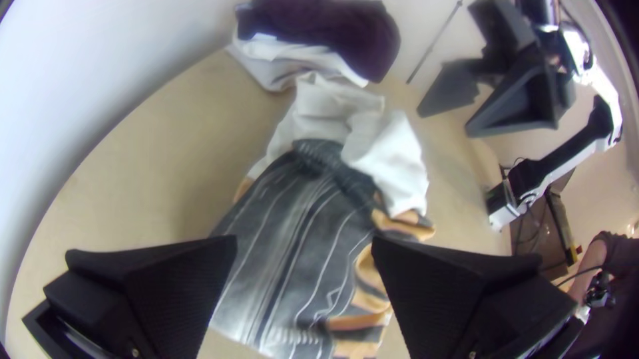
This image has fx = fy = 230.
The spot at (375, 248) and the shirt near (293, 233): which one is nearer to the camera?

The spot at (375, 248) sits closer.

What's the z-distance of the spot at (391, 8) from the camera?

Somewhere near 77.6 cm.

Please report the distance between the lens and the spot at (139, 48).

Maybe 34.8 cm.

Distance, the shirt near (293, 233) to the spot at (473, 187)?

About 42.4 cm apart.

